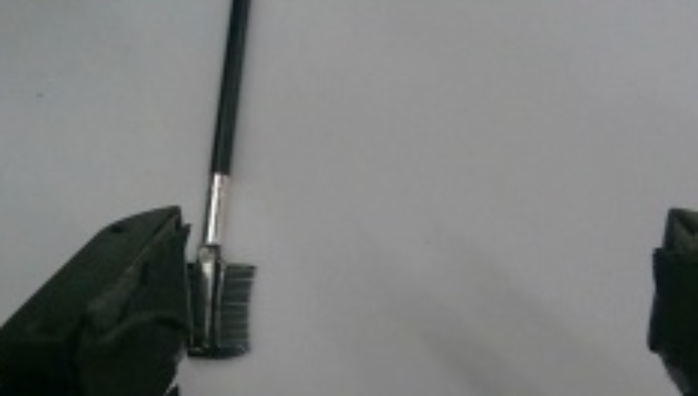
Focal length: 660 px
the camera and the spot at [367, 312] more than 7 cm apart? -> yes
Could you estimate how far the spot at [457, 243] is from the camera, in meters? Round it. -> 0.17 m, roughly.
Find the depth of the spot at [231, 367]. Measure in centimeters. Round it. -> That's 17 cm.
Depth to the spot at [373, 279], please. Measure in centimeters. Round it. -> It's about 17 cm away.
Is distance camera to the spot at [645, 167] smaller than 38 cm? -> yes
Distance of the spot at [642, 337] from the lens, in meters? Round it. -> Around 0.16 m.
